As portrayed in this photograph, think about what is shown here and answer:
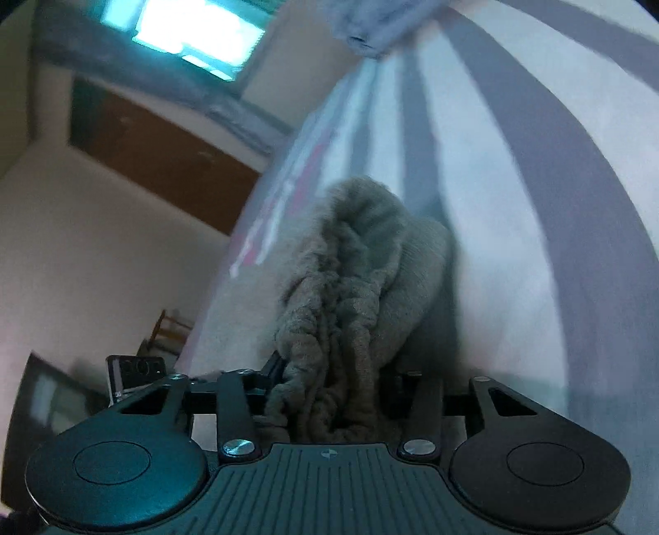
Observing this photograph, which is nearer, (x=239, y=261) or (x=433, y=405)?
(x=433, y=405)

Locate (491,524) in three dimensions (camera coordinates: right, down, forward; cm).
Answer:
(2.5, 3.9, 3.4)

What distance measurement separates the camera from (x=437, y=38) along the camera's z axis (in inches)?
15.06

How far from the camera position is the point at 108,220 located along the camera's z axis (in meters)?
2.051

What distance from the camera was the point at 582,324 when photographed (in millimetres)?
99

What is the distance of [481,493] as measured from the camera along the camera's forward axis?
0.133 feet

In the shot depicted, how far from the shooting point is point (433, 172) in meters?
0.242

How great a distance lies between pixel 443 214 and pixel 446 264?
50 mm

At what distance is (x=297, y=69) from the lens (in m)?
1.360

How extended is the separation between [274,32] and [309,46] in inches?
8.42

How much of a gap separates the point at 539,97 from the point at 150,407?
287mm

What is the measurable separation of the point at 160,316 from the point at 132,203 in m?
1.051

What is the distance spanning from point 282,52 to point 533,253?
1.711 meters

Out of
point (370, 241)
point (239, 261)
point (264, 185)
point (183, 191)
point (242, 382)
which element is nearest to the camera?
point (242, 382)

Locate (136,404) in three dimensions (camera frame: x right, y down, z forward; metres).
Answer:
(-0.055, 0.033, 0.068)

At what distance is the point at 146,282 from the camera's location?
83.09 inches

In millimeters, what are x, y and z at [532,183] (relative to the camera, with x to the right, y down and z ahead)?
(117, -60, 149)

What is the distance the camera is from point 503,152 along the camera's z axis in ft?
0.589

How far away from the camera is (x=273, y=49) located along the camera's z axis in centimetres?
127.4

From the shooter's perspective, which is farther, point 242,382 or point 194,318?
point 194,318

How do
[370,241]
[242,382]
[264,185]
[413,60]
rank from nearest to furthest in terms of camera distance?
1. [242,382]
2. [370,241]
3. [413,60]
4. [264,185]

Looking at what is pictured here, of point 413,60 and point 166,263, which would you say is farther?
point 166,263

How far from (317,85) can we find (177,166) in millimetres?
1243
